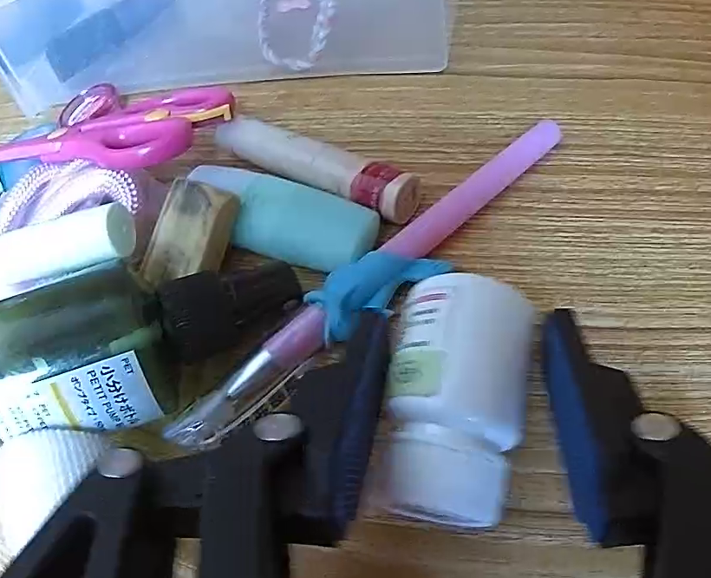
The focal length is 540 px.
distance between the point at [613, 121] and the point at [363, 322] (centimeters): 11.7
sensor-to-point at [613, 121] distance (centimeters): 16.1
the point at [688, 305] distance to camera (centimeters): 12.1
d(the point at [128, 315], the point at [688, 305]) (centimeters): 13.9
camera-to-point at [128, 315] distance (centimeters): 11.8
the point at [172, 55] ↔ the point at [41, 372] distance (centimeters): 16.4
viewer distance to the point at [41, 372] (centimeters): 10.9
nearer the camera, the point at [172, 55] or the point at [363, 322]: point at [363, 322]
